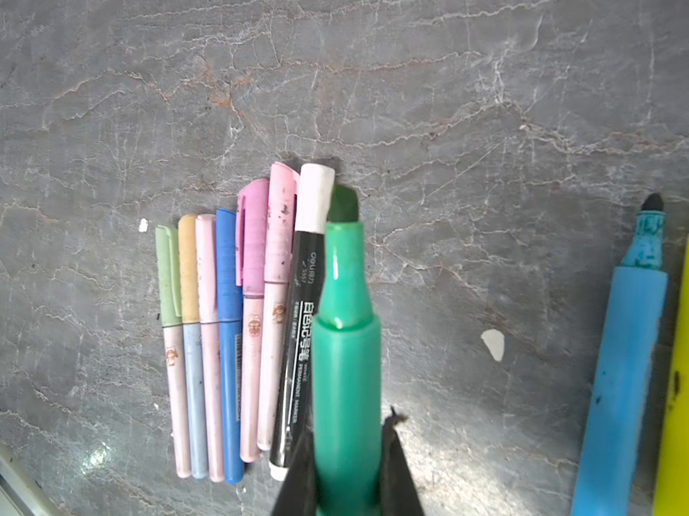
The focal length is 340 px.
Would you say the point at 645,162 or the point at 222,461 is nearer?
the point at 645,162

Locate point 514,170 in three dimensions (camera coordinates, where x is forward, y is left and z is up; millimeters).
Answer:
(145, -72, 35)

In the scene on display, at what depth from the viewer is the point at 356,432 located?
70mm

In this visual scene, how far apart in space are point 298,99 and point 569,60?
126 millimetres

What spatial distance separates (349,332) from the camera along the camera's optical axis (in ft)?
0.226

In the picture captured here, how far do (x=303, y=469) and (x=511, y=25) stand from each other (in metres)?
0.176

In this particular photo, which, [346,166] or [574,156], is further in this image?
[346,166]

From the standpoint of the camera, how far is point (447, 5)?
0.524ft

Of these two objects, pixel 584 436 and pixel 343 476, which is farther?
pixel 584 436

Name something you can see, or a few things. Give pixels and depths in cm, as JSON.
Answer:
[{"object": "uncapped green pen", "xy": [346, 354], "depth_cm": 6.9}]

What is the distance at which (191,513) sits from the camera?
0.202 metres

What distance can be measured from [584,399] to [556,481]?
0.106 ft

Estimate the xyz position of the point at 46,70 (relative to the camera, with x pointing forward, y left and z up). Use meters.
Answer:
(0.282, 0.242, 0.143)

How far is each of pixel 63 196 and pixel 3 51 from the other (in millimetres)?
163

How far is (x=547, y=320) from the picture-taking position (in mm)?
138

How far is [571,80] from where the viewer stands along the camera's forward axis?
0.457 feet

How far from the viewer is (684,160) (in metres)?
0.124

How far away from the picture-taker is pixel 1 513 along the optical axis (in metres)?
0.268
